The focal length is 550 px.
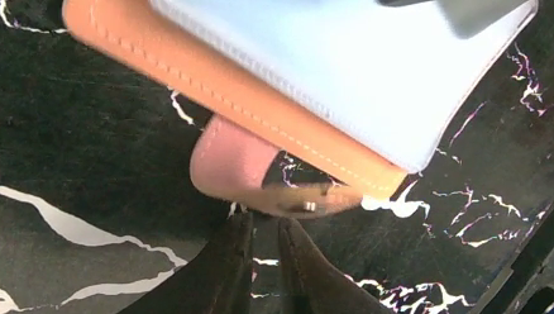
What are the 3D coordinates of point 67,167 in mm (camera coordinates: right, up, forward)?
(-46, -2, 120)

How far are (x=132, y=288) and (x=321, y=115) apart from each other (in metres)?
0.067

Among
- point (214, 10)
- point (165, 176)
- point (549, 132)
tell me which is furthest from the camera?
point (549, 132)

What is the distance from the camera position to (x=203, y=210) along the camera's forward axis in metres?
0.142

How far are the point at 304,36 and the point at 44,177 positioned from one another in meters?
0.065

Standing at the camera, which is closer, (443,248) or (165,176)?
(165,176)

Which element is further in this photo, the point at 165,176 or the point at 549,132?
the point at 549,132

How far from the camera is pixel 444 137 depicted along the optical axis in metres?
0.171

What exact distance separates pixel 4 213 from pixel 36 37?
40 mm

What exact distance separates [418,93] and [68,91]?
0.281ft

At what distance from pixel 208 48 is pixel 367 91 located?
0.137 feet

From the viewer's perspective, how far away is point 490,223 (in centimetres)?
20.6

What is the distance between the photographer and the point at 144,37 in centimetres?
11.0

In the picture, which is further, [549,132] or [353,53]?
[549,132]

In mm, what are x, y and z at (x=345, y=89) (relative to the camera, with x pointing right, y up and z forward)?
(16, 16, 131)

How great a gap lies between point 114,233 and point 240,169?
35mm

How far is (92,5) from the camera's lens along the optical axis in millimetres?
104

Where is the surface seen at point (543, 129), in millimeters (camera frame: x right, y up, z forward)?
(94, 10, 193)

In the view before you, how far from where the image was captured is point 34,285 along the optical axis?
13.0 centimetres

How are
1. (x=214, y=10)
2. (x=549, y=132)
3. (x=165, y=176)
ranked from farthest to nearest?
(x=549, y=132) → (x=165, y=176) → (x=214, y=10)

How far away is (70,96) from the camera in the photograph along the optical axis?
0.113m

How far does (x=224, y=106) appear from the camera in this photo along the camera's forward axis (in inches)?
4.96

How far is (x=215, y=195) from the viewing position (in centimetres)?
14.0
